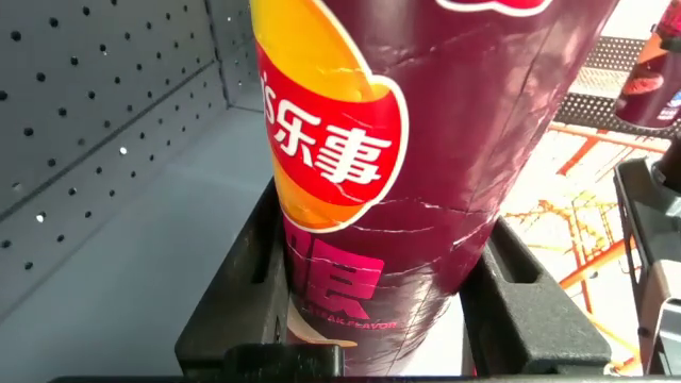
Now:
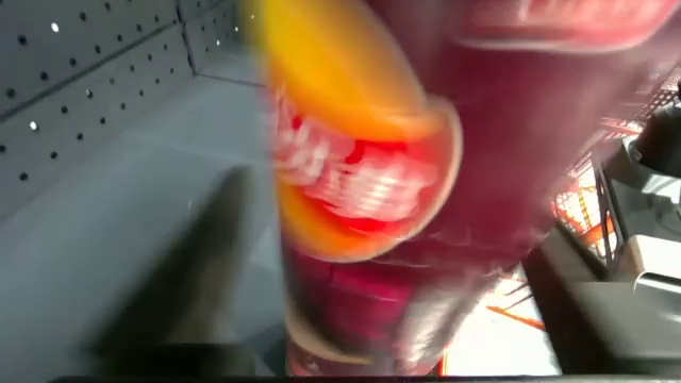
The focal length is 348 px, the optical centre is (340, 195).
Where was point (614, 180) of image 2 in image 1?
[637, 202]
